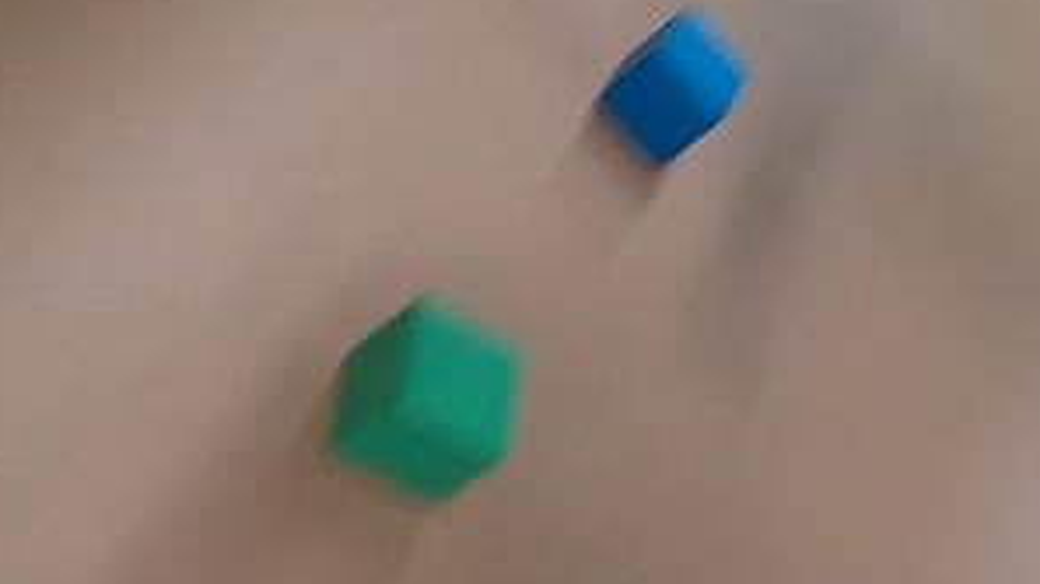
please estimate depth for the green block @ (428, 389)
49.6 centimetres
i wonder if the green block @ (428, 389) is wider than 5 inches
no
